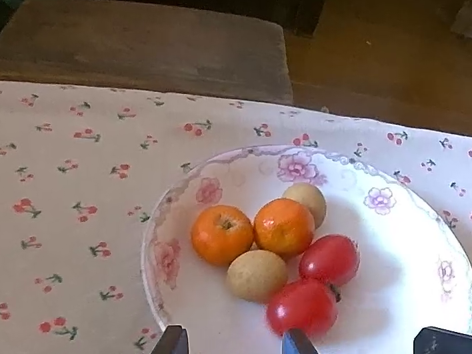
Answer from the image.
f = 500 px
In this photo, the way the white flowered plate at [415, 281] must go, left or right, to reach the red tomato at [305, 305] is left.
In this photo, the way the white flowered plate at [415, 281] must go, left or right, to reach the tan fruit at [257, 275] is left.
